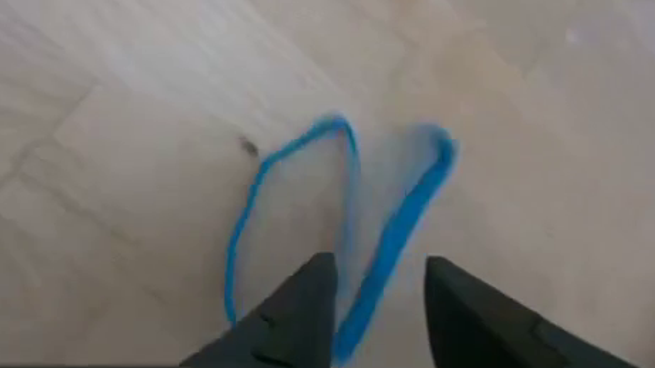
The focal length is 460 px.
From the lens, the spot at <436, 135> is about 15.7 cm away.
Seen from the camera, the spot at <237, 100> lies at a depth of 14.3 cm.
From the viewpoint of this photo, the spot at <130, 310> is 13.8 cm away.
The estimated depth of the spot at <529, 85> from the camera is 16.4 cm.
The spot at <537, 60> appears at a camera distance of 16.5 cm.
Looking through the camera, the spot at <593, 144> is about 17.1 cm away.
